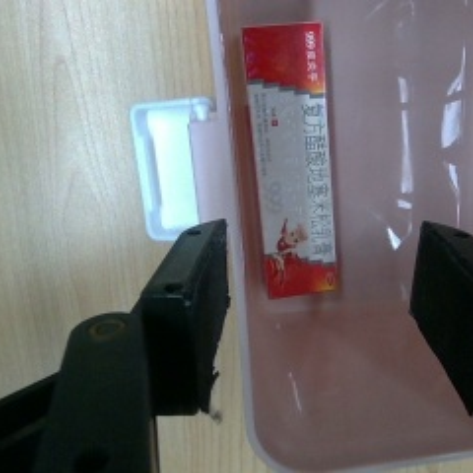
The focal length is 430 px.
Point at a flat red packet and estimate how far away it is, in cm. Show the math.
Position in the image: (292, 158)
Edge pixels: (254, 163), (329, 157)
Span in pixels = √((329 − 254)² + (163 − 157)²) = 75 px
Physical span ≈ 3.9 cm
Distance = focal length × physical span / span in pixels = 430 × 3.9 / 75 = 22.4 cm
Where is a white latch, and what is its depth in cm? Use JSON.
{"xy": [168, 168], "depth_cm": 14.1}
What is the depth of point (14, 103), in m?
0.228
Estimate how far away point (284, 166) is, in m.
0.223
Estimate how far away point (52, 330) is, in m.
0.262
